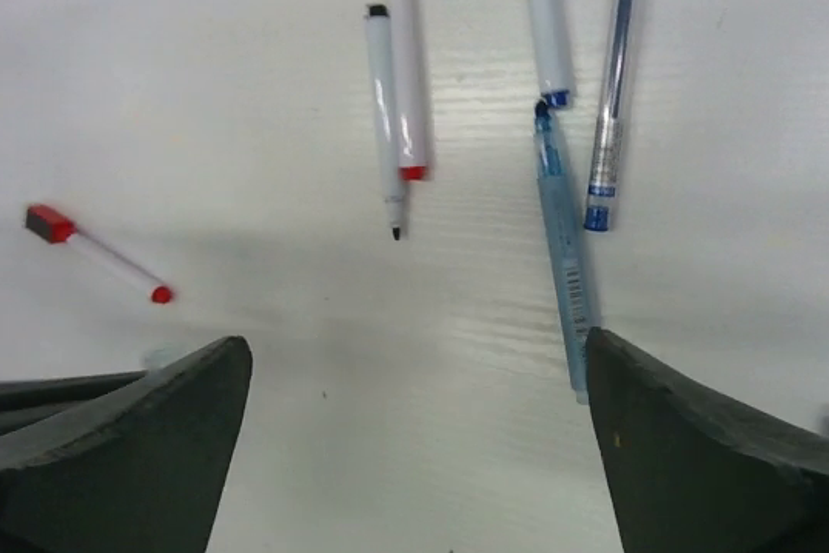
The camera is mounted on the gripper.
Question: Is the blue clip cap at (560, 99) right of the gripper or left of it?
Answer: right

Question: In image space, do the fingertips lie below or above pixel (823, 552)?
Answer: above

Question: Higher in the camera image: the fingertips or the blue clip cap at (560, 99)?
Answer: the blue clip cap at (560, 99)

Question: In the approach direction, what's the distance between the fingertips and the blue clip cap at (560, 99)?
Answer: 9.6 centimeters

